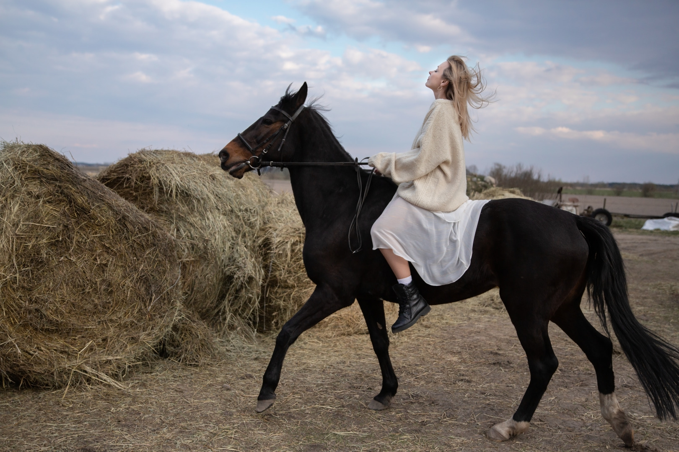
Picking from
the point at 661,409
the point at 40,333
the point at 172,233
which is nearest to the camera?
the point at 661,409

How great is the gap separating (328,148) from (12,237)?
2546 millimetres

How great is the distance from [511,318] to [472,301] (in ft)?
16.0

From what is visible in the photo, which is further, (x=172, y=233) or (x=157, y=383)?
(x=172, y=233)

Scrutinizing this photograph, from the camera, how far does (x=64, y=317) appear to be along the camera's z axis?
153 inches

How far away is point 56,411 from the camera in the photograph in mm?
3531

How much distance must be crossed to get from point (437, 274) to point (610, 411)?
152 centimetres

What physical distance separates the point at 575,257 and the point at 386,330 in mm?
1551

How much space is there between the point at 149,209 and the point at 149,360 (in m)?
1.61

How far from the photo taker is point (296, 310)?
5695 millimetres

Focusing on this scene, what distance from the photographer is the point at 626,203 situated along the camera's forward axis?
36125 millimetres

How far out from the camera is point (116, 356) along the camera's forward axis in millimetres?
4074

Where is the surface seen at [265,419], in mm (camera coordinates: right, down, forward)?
(-549, 1440, 3547)

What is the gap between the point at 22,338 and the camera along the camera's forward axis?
12.2ft

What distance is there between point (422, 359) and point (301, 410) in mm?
1765

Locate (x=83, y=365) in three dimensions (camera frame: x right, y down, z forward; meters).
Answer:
(-2.11, 1.15, 3.94)

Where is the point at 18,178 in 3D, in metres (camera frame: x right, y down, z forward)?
(-2.61, -0.38, 3.89)

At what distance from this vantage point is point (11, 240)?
369cm

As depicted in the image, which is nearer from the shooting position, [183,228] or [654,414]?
[654,414]

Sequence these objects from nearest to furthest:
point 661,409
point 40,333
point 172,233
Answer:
1. point 661,409
2. point 40,333
3. point 172,233

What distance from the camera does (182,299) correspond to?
4.65 m

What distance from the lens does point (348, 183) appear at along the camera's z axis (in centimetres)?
383

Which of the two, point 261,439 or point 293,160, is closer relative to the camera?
point 261,439
